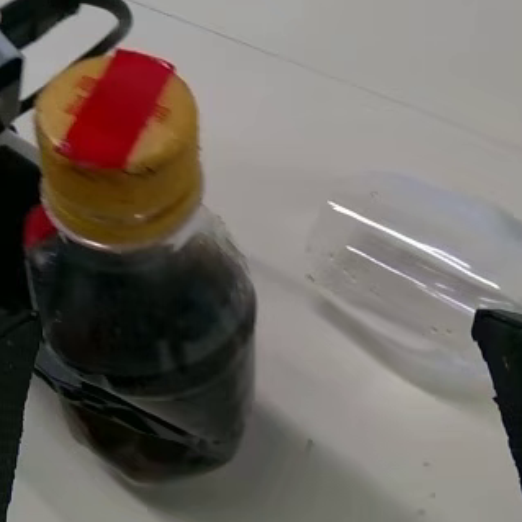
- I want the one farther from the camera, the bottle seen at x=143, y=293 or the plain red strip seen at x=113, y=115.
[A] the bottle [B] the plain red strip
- A
